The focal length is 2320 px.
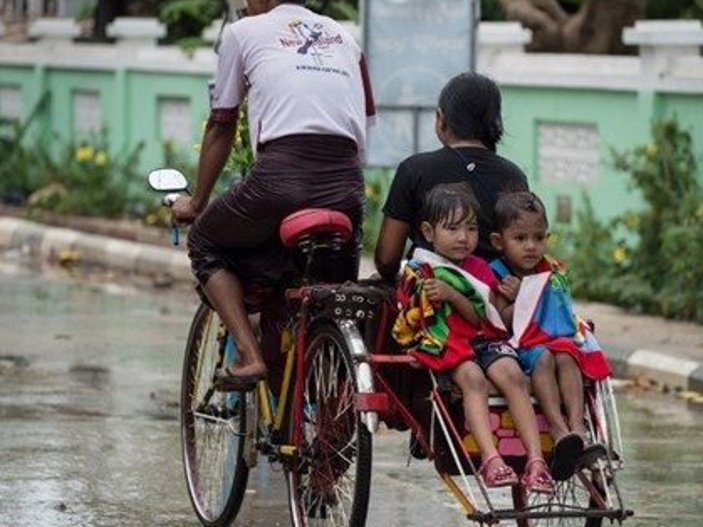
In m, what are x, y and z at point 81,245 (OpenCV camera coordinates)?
(-2.48, -0.16, 21.32)

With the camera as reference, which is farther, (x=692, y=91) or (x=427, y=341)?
(x=692, y=91)

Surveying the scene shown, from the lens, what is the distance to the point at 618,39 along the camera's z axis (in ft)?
78.9

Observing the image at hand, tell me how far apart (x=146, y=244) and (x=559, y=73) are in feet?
16.5

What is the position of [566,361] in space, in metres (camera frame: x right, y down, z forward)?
(0.69, 0.32, 7.49)

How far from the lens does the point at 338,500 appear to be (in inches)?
308

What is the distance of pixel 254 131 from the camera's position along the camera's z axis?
8316 millimetres

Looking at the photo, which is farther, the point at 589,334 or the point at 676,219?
the point at 676,219

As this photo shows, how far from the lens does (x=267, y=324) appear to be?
8.55 m

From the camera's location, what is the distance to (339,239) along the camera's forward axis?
8.03 m

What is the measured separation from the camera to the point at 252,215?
814cm

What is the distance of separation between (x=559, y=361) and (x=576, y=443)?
0.37 meters

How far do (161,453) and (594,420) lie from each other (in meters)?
3.62

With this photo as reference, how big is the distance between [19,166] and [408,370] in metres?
18.5

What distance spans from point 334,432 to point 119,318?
874 cm

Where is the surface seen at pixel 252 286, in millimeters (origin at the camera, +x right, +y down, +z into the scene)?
(-359, 82, 8430)

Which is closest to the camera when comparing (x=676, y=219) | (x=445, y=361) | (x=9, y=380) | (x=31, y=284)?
(x=445, y=361)

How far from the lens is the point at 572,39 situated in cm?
2415

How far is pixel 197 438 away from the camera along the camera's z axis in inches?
360

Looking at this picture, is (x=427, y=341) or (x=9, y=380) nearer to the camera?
(x=427, y=341)

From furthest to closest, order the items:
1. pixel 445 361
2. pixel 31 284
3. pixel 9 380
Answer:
1. pixel 31 284
2. pixel 9 380
3. pixel 445 361

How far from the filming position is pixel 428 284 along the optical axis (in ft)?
24.6

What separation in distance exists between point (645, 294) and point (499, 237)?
8.23 metres
